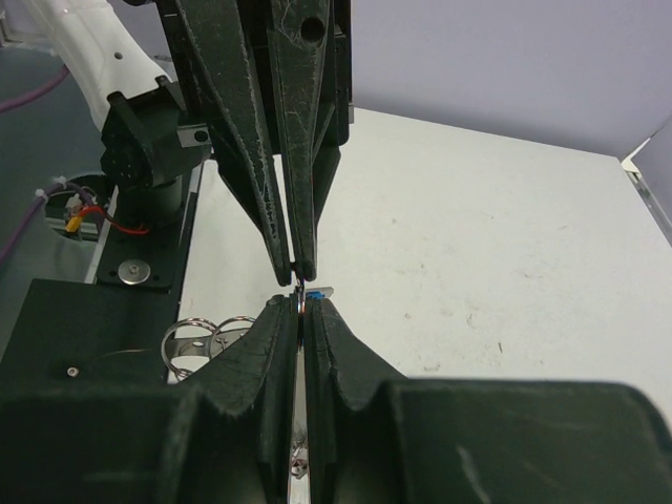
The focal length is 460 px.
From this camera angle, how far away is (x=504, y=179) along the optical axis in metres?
0.706

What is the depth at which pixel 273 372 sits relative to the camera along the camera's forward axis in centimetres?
8.9

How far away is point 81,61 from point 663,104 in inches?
33.55

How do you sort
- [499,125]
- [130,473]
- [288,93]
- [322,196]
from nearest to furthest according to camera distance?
[130,473], [288,93], [322,196], [499,125]

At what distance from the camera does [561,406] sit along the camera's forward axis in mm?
35

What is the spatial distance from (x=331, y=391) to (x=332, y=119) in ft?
0.465

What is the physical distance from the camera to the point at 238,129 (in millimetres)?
145

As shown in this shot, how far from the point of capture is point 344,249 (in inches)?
21.07

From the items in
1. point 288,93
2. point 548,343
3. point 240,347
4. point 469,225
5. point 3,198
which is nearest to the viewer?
point 240,347

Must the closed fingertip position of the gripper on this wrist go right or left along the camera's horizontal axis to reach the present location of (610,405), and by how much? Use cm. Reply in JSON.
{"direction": "right", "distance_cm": 3.2}

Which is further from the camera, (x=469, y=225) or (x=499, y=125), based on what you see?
(x=499, y=125)

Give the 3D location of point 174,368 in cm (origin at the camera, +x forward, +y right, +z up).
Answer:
(38.9, -14.1, -10.1)

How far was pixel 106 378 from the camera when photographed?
37.2 centimetres

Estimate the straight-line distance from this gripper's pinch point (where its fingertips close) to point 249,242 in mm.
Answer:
365

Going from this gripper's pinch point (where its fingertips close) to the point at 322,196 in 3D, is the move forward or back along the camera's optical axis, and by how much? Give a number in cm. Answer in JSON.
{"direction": "forward", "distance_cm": 3.2}

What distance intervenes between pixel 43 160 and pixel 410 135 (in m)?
0.497

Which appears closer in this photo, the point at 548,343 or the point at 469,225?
the point at 548,343

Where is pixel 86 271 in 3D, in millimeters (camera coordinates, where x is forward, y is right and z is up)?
(424, -240, -19)

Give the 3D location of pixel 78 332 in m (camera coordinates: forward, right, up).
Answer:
(0.386, -0.226, -0.071)

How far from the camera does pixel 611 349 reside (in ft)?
1.842

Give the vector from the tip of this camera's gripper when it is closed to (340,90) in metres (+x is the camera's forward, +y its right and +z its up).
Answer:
(0.042, 0.014, 0.085)

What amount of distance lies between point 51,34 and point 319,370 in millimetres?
413

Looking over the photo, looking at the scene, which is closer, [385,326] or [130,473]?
[130,473]

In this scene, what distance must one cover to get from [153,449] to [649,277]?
2.551ft

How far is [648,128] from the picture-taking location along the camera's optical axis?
31.83 inches

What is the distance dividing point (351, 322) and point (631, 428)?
1.470 feet

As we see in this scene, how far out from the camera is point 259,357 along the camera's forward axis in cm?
9.2
